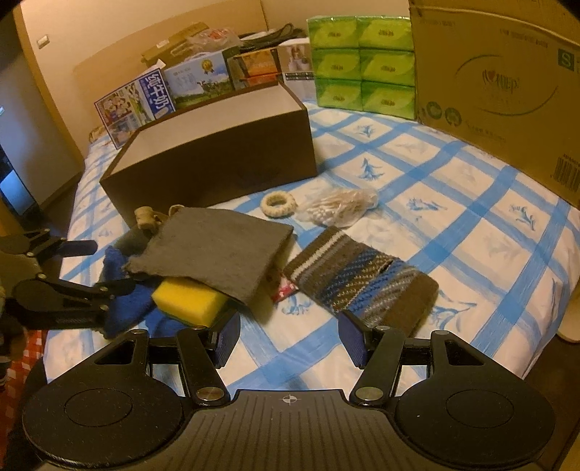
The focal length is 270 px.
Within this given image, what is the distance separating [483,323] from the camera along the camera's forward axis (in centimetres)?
20.9

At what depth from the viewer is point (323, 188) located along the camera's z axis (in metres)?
0.395

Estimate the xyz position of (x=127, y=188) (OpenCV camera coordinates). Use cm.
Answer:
(-25.3, -9.7, 36.3)

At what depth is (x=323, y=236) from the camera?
0.307 meters

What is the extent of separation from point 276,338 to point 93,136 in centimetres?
161.7

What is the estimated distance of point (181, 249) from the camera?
0.298m

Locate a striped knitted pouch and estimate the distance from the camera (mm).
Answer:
[363, 283], 252 mm

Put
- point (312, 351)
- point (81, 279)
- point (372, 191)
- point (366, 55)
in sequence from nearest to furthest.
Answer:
1. point (312, 351)
2. point (372, 191)
3. point (81, 279)
4. point (366, 55)

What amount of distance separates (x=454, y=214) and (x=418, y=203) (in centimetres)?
5.4

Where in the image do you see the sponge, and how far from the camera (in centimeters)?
[189,301], 24.9 centimeters

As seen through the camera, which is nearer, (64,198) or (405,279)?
(405,279)

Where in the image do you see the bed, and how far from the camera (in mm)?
(471,203), 316 mm

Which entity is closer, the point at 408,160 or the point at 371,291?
the point at 371,291

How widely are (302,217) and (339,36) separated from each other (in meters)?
0.470

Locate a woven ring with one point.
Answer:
[278,205]

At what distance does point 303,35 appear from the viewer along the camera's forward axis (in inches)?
47.56

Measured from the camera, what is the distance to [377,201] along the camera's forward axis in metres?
0.350

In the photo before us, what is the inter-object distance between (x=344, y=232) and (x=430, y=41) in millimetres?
417

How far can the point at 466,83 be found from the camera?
34.0 centimetres

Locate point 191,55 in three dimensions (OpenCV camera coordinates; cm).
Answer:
(-50.1, -99.4, 105.8)

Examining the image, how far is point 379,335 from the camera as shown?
0.093 m

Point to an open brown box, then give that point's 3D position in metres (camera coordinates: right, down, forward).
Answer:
(218, 159), at (-0.103, -0.131, 0.368)
